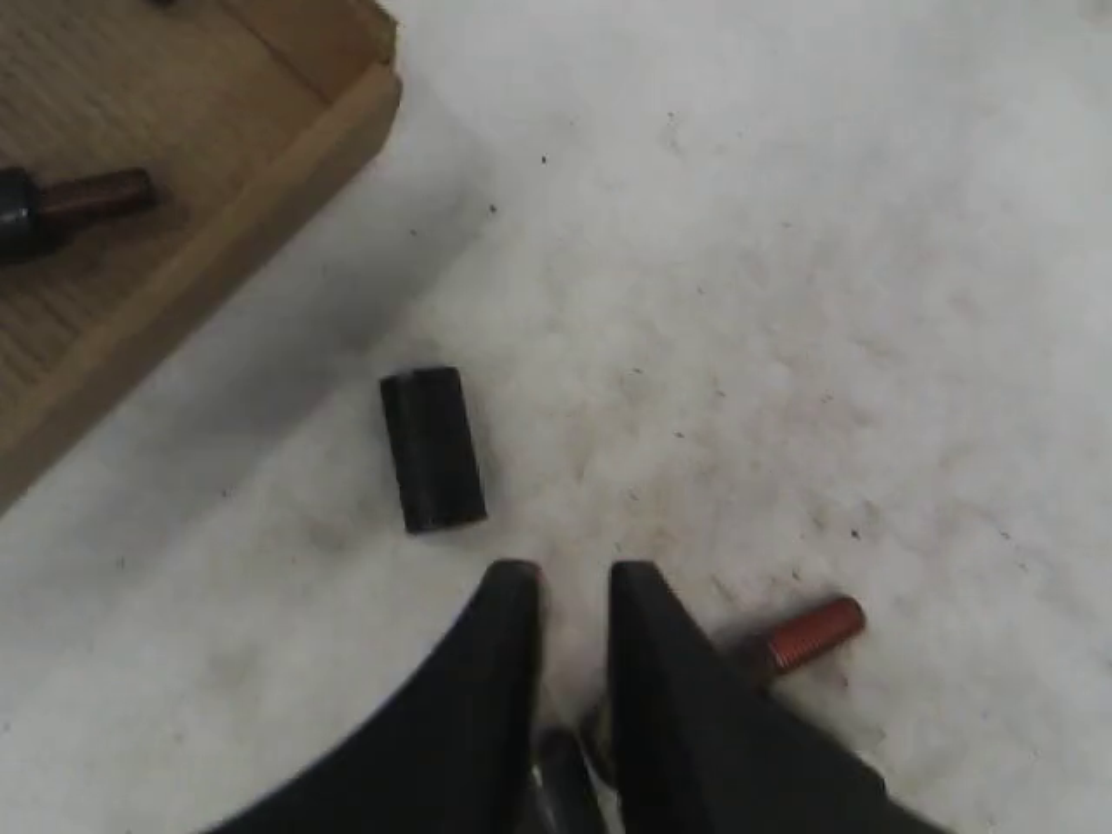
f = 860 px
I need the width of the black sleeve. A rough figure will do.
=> 2 centimeters
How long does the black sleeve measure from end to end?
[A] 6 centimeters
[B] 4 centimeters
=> [B]
